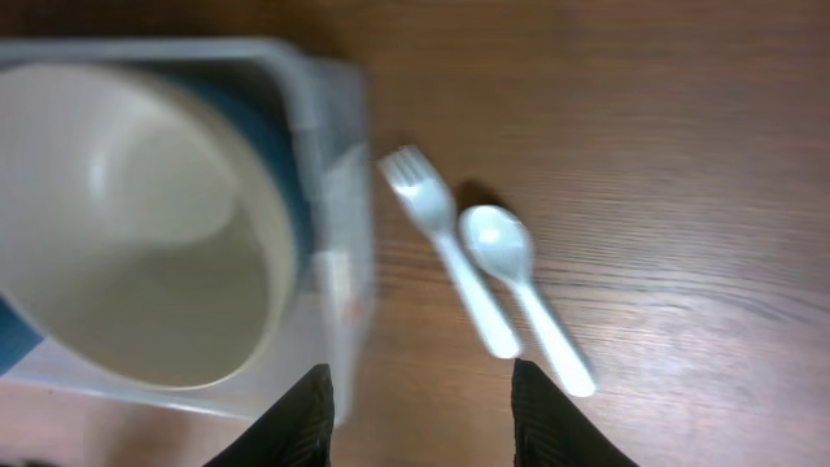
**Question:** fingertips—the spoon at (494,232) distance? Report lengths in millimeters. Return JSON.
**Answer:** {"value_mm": 167}

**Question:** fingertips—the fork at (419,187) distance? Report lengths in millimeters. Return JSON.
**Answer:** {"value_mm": 170}

